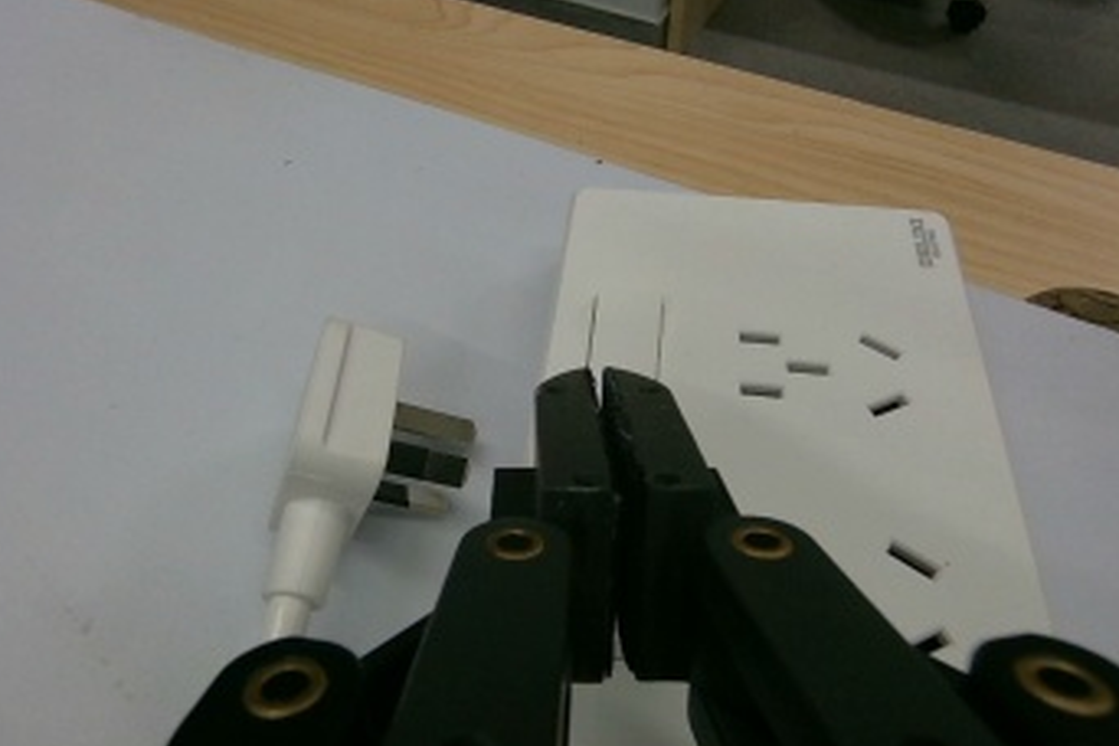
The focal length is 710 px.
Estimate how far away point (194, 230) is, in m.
0.205
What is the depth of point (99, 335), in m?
0.183
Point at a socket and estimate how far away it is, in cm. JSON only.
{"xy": [826, 433], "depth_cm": 12.9}
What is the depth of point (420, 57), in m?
0.290
